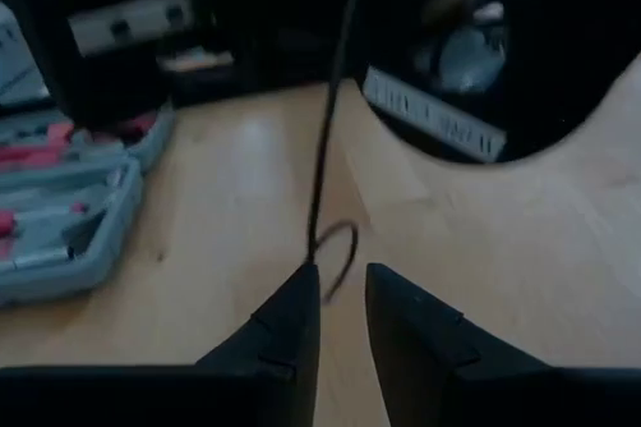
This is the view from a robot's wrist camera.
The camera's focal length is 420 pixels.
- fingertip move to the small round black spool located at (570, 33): Right: 0.044m, up: 0.060m, back: 0.005m
